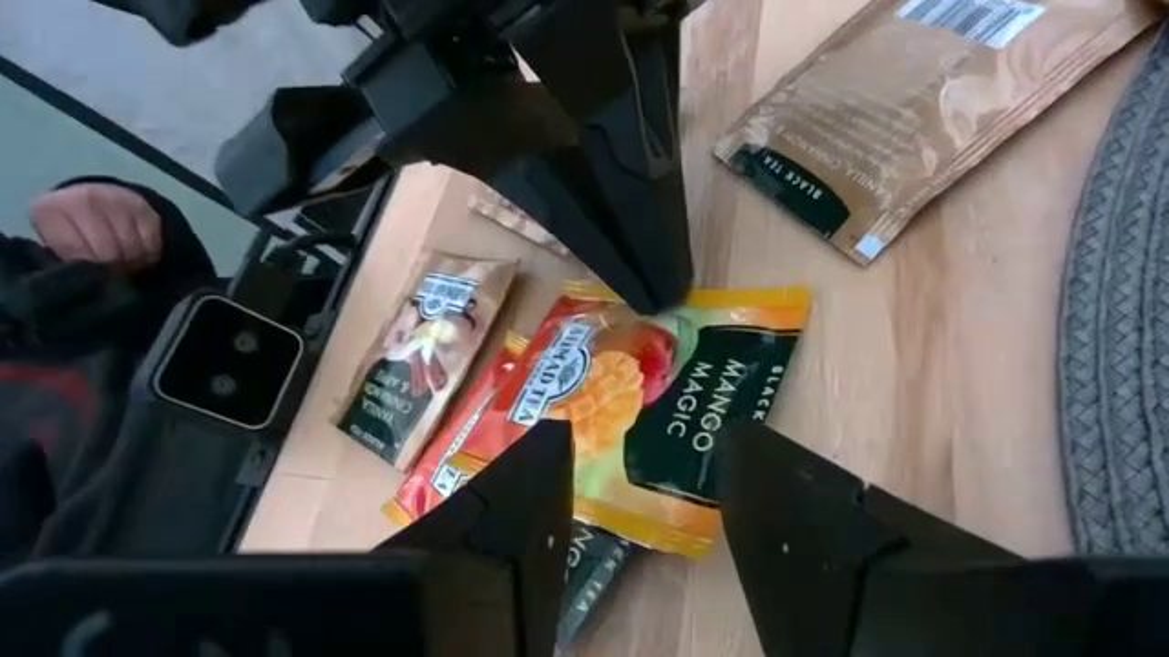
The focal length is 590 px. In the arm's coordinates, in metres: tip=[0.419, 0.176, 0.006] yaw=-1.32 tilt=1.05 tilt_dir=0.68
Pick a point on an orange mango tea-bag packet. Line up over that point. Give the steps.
Orange mango tea-bag packet: at (680, 415)
Where the gripper would land: (659, 439)
Gap right in the image ≈ 0.005 m
Gap up in the image ≈ 0.004 m
Image right, in the arm's axes = (cos(yaw), sin(yaw)) = (cos(-1.32), sin(-1.32)) = (0.248, -0.969)
Image up, in the arm's axes = (-sin(yaw), cos(yaw)) = (0.969, 0.248)
Move = gap right × image right + gap up × image up = 0.005 × (0.248, -0.969) + 0.004 × (0.969, 0.248) = (0.005, -0.004) m
New position = tip + move = (0.419, 0.176) + (0.005, -0.004) = (0.424, 0.172) m
Length of the move = √(0.005² + (-0.004)²) = 0.006 m
Lined up to begin with (within 0.02 m)? 0.006 < 0.02, so yes
